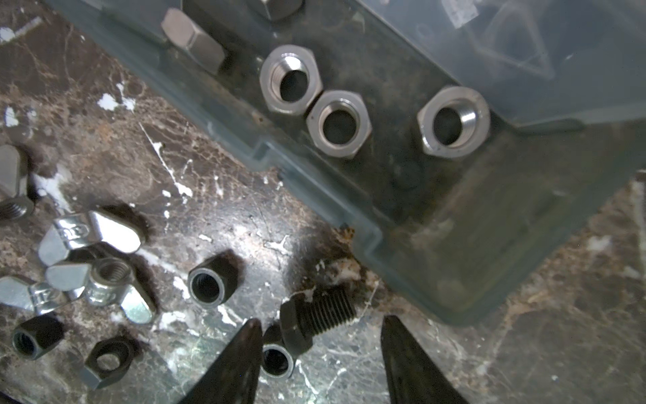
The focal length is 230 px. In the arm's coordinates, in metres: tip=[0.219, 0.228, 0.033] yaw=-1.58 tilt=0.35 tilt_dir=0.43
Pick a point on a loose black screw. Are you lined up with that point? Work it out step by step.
Loose black screw: at (332, 307)
Spot straight below the gripper: (324, 312)
Gap right in the picture ≈ 0.004 m
Gap up in the picture ≈ 0.001 m
Picture right, in the arm's axes = (cos(yaw), sin(yaw)) = (cos(-1.58), sin(-1.58)) = (-0.009, -1.000)
Picture up, in the arm's axes = (-sin(yaw), cos(yaw)) = (1.000, -0.009)
Move = gap right × picture right + gap up × picture up = 0.004 × (-0.009, -1.000) + 0.001 × (1.000, -0.009) = (0.001, -0.004) m
New position = tip + move = (0.219, 0.228) + (0.001, -0.004) = (0.220, 0.224) m
Distance to move = √(0.001² + (-0.004)²) = 0.004 m
Lined up (within 0.02 m)? 0.004 < 0.02, so yes
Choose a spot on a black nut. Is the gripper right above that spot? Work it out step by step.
Black nut: at (278, 360)
Spot straight below the gripper: (324, 312)
Gap right in the picture ≈ -0.026 m
Gap up in the picture ≈ -0.032 m
Picture right, in the arm's axes = (cos(yaw), sin(yaw)) = (cos(-1.58), sin(-1.58)) = (-0.009, -1.000)
Picture up, in the arm's axes = (-sin(yaw), cos(yaw)) = (1.000, -0.009)
Move = gap right × picture right + gap up × picture up = -0.026 × (-0.009, -1.000) + (-0.032) × (1.000, -0.009) = (-0.032, 0.026) m
New position = tip + move = (0.219, 0.228) + (-0.032, 0.026) = (0.187, 0.254) m
Distance to move = √((-0.032)² + 0.026²) = 0.041 m
Lined up (within 0.02 m)? 0.041 ≥ 0.02, so no
